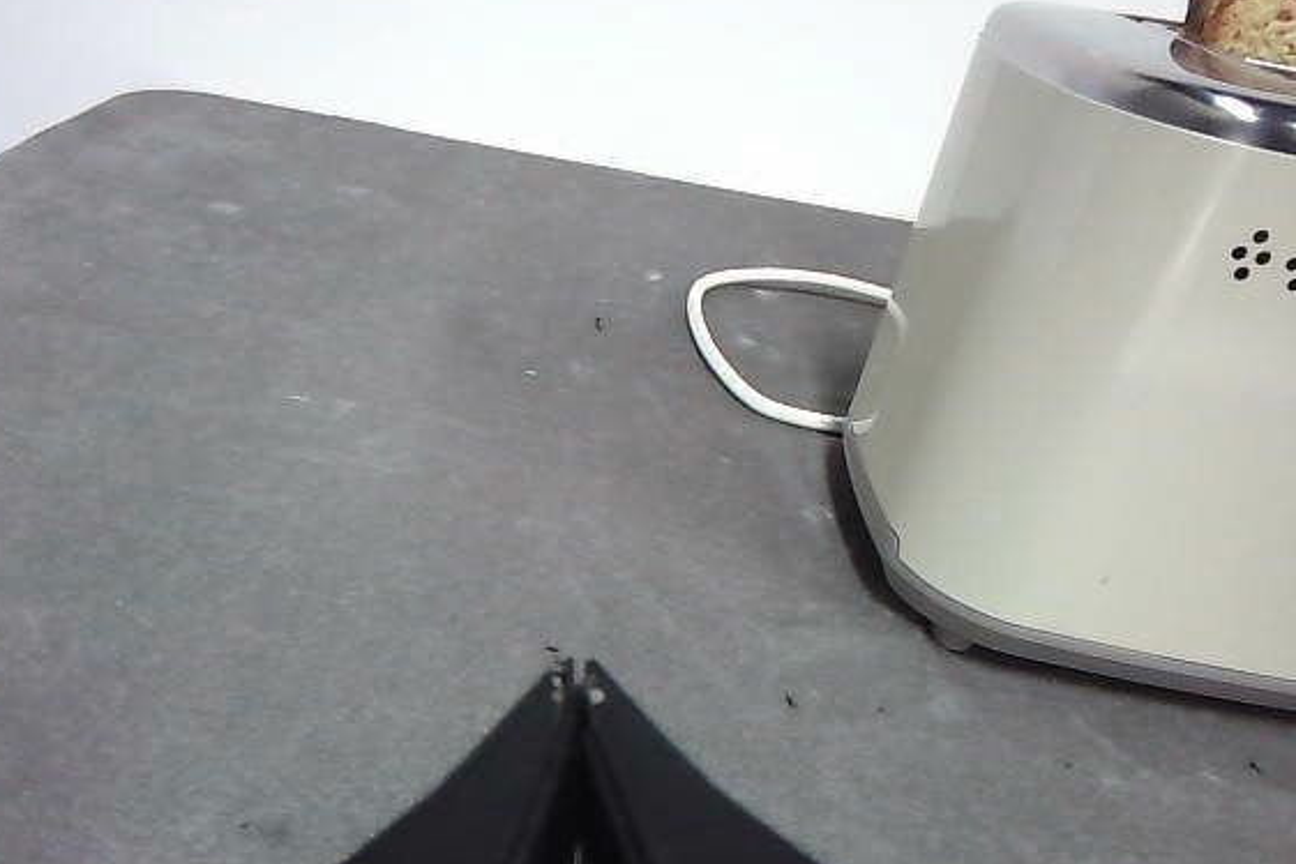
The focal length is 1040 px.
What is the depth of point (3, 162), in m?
0.586
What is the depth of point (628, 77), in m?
0.733
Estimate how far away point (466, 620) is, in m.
0.324
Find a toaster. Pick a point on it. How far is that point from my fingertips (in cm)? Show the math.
Where the fingertips would meet: pixel (575, 696), depth ≈ 13.3 cm
Toaster: pixel (1114, 369), depth ≈ 27.8 cm
Forward = object depth - fingertip depth = 27.8 - 13.3 = 14.5 cm
Right of the fingertips ≈ 14.2 cm
Down from the fingertips ≈ -5.7 cm
Distance = sqrt(forward^2 + right^2 + down^2) = sqrt(14.5^2 + 14.2^2 + (-5.7)^2) = 21.1 cm
